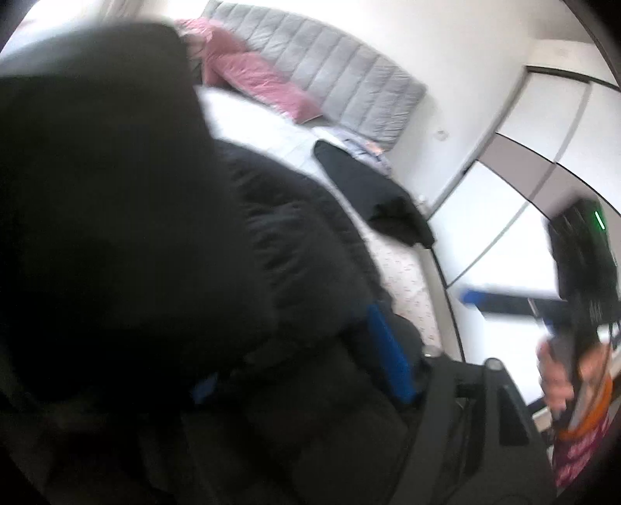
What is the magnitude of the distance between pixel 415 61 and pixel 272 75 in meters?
0.969

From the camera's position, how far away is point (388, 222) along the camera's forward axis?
61.3 cm

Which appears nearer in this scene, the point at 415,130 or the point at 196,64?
the point at 196,64

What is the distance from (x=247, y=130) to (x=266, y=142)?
0.283 ft

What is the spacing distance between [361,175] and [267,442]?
27.04 inches

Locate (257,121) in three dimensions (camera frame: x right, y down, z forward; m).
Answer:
(-0.175, -0.504, 0.819)

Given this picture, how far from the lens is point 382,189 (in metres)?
0.620

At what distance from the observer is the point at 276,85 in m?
0.967

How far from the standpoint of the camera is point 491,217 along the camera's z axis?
1.124 metres

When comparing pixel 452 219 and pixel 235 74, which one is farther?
pixel 452 219

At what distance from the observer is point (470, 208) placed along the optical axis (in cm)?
132.2

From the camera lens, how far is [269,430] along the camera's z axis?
168mm

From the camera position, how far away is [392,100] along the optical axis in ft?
3.858

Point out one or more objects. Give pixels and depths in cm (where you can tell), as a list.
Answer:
- grey padded headboard (330, 66): 108.3 cm
- jacket (155, 233)

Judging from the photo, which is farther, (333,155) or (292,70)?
(292,70)

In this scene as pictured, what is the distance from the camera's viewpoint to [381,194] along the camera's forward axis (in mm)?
612

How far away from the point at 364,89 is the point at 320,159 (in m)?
0.807

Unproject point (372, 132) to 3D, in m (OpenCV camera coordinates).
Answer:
(0.435, -0.745, 1.317)
